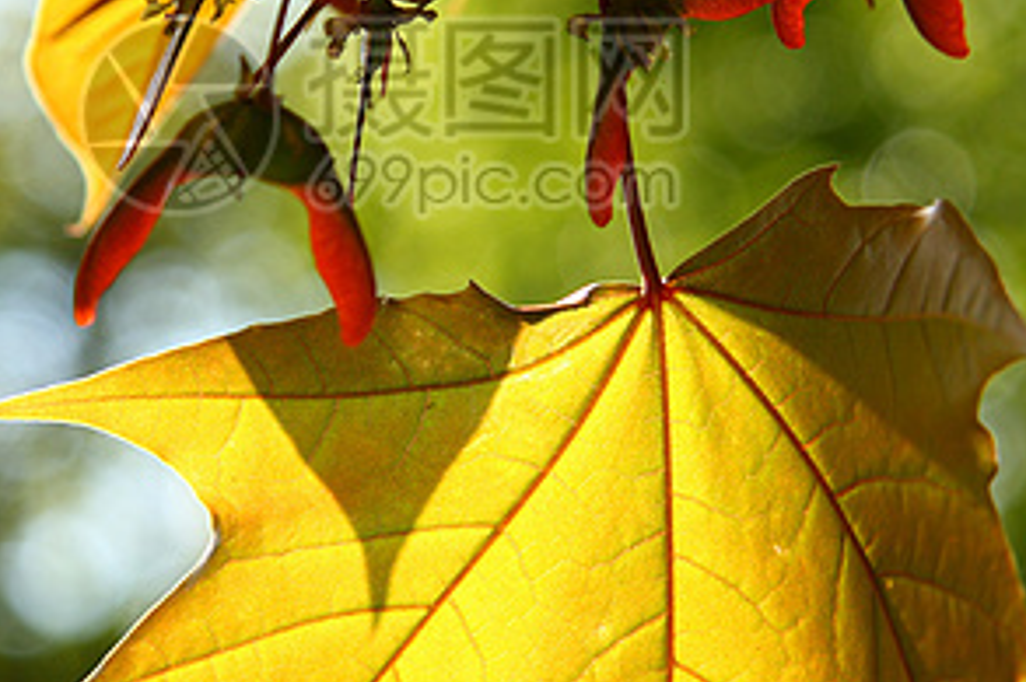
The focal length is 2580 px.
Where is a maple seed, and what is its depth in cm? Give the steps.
Position in the image: (239, 162)
Edges: (117, 197), (351, 208)
Span in the image = √((351 − 117)² + (208 − 197)²) = 234 px
Physical span ≈ 2.0 cm
Distance from the camera = focal length × physical span / span in the image = 2580 × 2.0 / 234 = 22.1 cm
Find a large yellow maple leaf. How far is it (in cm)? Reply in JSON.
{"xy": [583, 669], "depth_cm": 25.7}
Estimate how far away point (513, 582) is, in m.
0.26
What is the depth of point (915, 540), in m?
0.23
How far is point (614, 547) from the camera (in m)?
0.26
